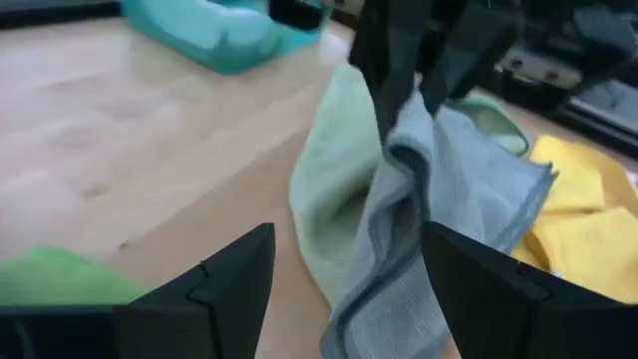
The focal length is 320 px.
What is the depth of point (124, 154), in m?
0.253
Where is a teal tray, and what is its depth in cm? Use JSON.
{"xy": [224, 34], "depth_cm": 34.1}
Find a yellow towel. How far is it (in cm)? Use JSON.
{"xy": [579, 243], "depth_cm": 26.5}
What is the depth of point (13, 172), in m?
0.217
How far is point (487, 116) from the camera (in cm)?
39.7
